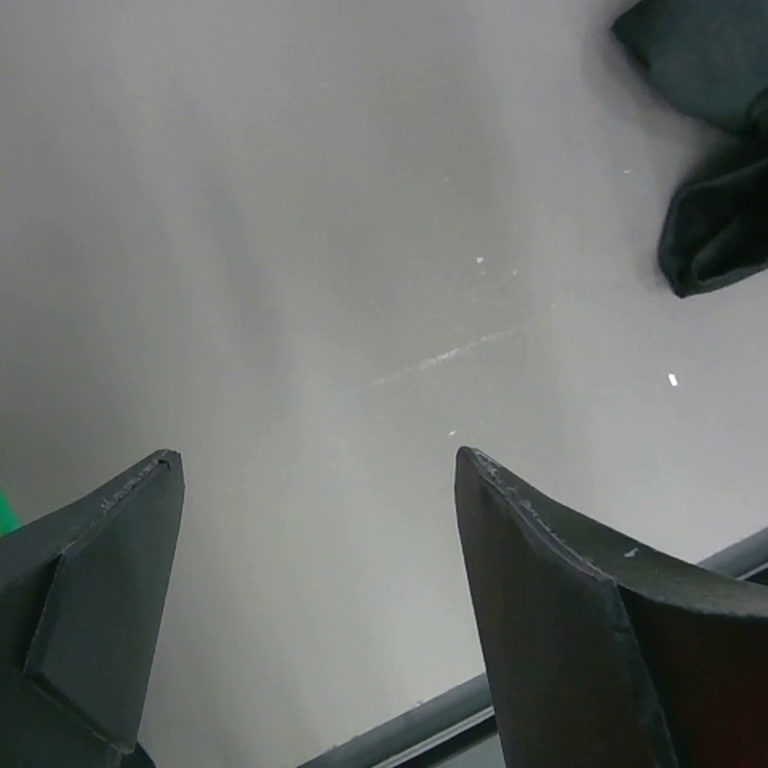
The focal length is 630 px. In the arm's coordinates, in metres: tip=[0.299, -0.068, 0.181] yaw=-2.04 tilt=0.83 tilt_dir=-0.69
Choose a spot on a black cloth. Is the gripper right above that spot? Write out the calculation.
Black cloth: pixel (732, 63)
Spot straight below the gripper: (246, 401)
Error right in the image ≈ 0.231 m
Error up in the image ≈ 0.162 m
Image right, in the arm's axes = (cos(yaw), sin(yaw)) = (cos(-2.04), sin(-2.04)) = (-0.452, -0.892)
Image up, in the arm's axes = (-sin(yaw), cos(yaw)) = (0.892, -0.452)
Move = error right * image right + error up * image up = 0.231 * (-0.452, -0.892) + 0.162 * (0.892, -0.452) = (0.040, -0.279) m
Target = tip + move = (0.299, -0.068) + (0.040, -0.279) = (0.339, -0.347) m
Distance to move = sqrt(0.040^2 + (-0.279)^2) = 0.282 m
Lined up (within 0.02 m)? 0.282 >= 0.02, so no
